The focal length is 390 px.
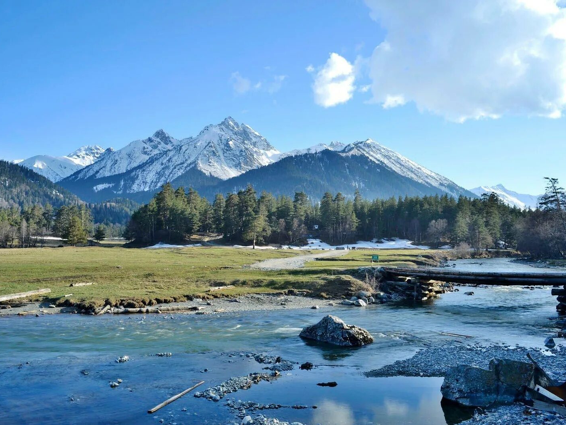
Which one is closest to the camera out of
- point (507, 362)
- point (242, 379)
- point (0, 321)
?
point (507, 362)

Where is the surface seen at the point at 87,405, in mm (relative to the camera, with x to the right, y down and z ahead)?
(-7725, 7638, 15497)

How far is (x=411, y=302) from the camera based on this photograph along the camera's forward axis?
145 feet

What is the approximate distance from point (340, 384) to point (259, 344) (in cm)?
823

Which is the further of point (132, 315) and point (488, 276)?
point (488, 276)

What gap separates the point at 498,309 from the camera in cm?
3872

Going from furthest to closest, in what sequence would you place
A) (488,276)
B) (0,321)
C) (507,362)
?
(488,276)
(0,321)
(507,362)

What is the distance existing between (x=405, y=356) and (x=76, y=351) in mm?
19159

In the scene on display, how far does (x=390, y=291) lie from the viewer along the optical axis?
49.3 metres

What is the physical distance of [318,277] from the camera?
51.6 metres

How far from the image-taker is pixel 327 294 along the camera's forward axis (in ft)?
147

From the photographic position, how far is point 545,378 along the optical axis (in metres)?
14.4

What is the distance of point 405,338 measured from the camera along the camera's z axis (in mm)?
26305

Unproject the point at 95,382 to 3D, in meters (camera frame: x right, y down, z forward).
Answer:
(-8.62, 7.83, 18.09)

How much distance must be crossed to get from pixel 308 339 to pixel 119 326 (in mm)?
14569

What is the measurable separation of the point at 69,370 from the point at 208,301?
812 inches

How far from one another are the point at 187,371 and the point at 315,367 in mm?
6503

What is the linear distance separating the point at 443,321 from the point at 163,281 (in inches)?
1318

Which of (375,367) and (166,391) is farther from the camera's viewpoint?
(375,367)

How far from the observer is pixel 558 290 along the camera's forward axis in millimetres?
40376

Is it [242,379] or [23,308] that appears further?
[23,308]

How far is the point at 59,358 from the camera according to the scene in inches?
857

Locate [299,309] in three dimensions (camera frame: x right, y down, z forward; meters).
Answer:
(1.67, 9.47, 37.62)
